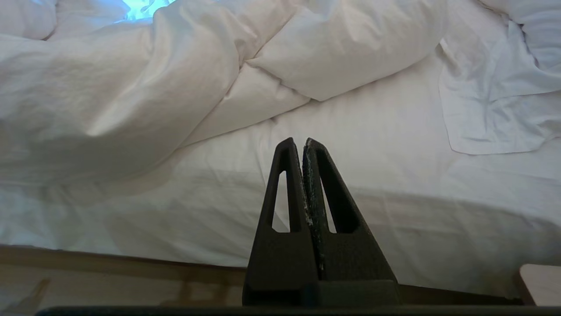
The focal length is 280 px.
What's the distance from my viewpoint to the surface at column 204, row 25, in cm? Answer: 40.2 cm
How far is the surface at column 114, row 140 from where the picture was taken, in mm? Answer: 329 mm
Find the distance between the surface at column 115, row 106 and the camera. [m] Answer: 0.321 m
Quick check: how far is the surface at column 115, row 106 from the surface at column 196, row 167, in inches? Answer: 5.7 in
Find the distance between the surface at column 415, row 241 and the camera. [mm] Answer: 426 mm
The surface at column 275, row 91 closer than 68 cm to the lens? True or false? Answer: True
